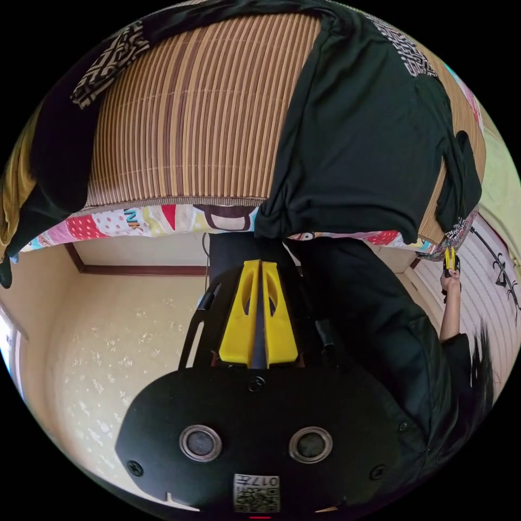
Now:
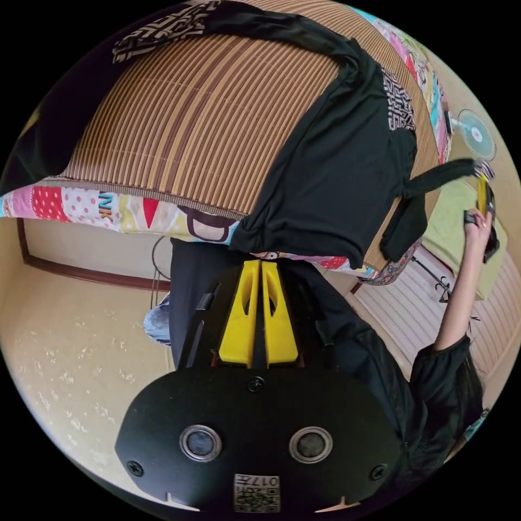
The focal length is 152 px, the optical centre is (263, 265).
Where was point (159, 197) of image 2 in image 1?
[174, 201]
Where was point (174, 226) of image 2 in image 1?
[195, 224]
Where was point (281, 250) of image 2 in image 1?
[315, 230]
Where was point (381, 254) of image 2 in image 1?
[438, 225]
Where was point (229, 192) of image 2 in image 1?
[240, 180]
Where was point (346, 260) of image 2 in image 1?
[398, 234]
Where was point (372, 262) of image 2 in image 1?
[428, 234]
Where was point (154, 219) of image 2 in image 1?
[176, 221]
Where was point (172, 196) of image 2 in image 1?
[185, 197]
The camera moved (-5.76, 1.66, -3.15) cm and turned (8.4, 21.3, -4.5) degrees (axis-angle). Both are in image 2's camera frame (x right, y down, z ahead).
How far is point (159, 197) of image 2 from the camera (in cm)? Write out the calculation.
Same point in image 1: (174, 201)
Lens distortion: too large to triangulate
Depth ≈ 22.3 cm
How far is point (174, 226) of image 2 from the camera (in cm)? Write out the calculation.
Same point in image 1: (195, 224)
Lens distortion: too large to triangulate
Depth ≈ 26.4 cm
